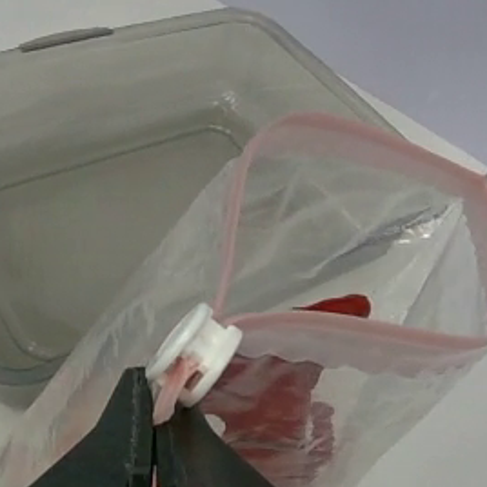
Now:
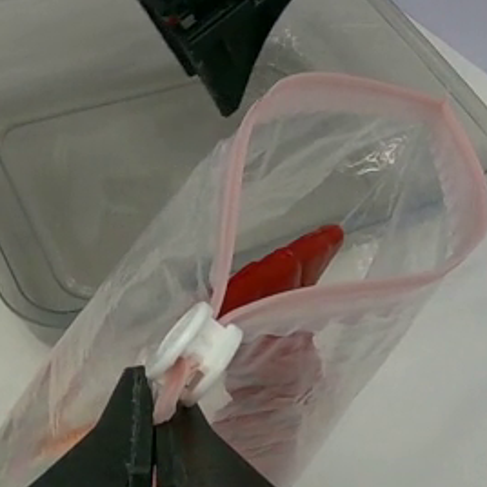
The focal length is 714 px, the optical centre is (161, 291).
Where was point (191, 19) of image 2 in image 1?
moved
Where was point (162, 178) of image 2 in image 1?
[115, 240]
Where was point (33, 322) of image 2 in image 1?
out of view
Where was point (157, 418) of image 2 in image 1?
on the gripper
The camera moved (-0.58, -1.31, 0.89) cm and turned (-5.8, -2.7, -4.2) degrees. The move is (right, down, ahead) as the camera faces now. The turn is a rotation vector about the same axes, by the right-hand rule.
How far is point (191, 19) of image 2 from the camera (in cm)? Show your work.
Match in image 1: it moved, so can't triangulate
Estimated depth ≈ 45.3 cm
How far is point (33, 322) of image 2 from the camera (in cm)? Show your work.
Match in image 1: out of view, so can't triangulate
Estimated depth ≈ 50.4 cm
